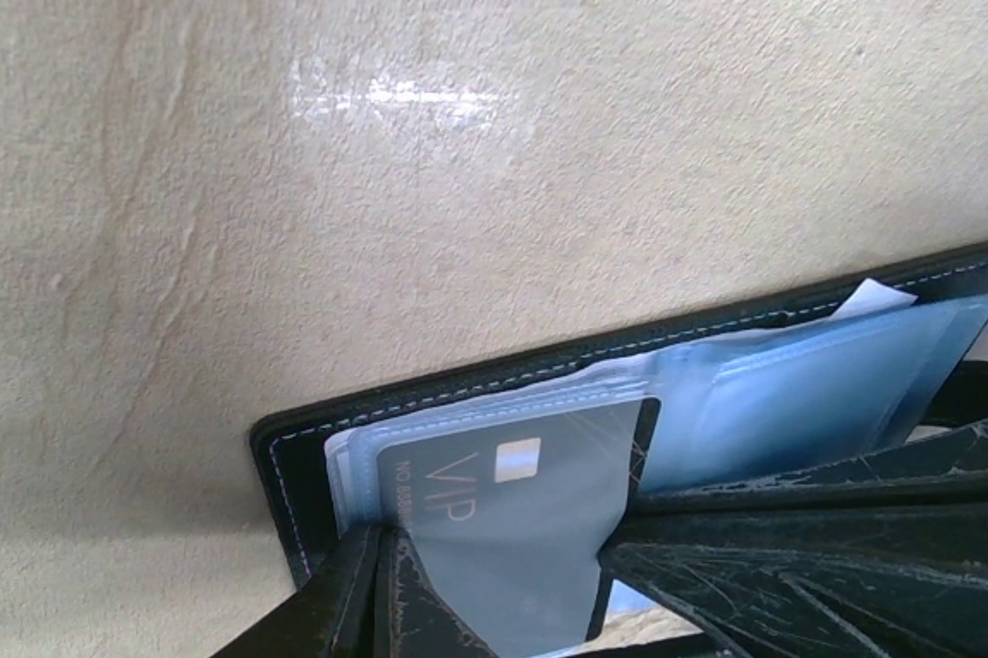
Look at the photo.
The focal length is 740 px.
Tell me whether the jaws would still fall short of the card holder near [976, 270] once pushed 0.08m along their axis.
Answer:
No
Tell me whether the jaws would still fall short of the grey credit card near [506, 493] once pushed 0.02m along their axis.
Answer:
No
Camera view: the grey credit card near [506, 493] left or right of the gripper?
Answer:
Right
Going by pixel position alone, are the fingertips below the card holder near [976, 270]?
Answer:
Yes
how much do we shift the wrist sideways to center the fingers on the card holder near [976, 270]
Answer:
Right by 120mm
